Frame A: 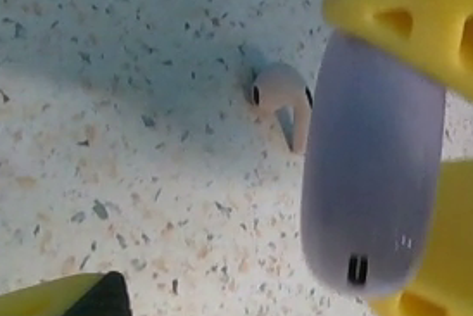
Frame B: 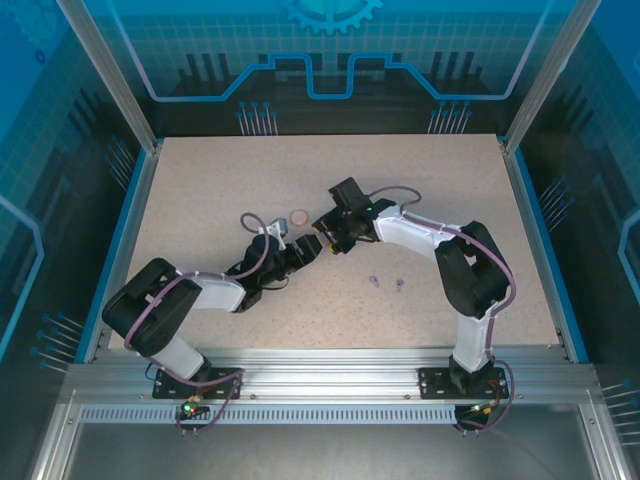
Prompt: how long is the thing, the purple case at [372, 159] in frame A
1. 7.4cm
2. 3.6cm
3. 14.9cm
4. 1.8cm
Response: 2.

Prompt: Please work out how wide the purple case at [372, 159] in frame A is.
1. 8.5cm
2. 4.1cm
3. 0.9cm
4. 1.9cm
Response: 4.

